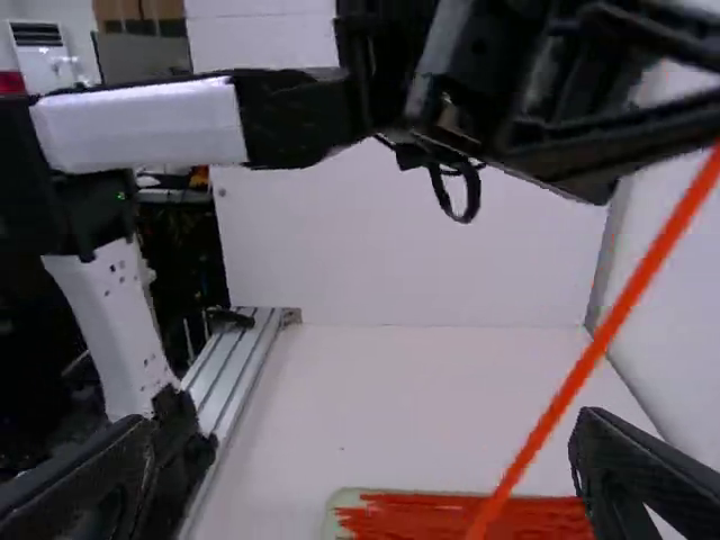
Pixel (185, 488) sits 54.1 centimeters from the camera.
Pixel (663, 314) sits 71.9 centimeters from the camera.
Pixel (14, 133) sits 30.5 centimeters from the camera.
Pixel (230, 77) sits 25.5 centimeters from the camera.
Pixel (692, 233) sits 65.5 centimeters from the camera.
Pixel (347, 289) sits 94.8 centimeters from the camera.
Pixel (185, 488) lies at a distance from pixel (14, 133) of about 43.4 centimeters.
